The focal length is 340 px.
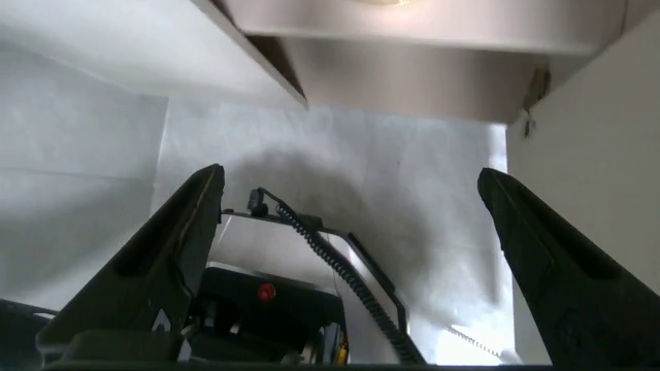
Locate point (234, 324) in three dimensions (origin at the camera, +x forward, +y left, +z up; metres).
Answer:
(0.608, 0.169, -0.249)

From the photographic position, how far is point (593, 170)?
1.073ft

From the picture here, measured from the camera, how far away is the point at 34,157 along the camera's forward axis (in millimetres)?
613

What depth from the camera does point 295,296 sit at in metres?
0.551

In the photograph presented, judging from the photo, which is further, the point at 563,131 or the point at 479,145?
the point at 479,145

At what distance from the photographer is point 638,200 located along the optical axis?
0.267 meters

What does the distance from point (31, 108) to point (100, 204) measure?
243mm

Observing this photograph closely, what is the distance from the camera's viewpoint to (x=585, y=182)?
0.342 metres

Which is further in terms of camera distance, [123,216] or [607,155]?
[123,216]

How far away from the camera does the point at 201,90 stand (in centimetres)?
62.3

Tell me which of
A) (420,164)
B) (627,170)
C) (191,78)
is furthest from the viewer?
(420,164)

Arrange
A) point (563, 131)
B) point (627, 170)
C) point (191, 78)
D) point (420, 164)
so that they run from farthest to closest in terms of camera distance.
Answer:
point (420, 164)
point (191, 78)
point (563, 131)
point (627, 170)

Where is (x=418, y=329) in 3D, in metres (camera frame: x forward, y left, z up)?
(0.730, -0.191, -0.310)

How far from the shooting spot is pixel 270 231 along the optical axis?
0.563 meters

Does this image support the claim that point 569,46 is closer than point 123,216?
Yes

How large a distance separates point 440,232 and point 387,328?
0.284m

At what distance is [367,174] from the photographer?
76.3cm

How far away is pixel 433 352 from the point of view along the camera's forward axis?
0.723 m

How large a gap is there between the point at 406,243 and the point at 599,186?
0.446m

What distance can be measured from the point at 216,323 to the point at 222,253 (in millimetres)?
138

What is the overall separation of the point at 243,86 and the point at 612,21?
46.9 cm

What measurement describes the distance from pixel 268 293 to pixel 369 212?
0.300 m

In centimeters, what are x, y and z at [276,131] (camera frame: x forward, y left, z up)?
(81.8, 12.5, 13.0)
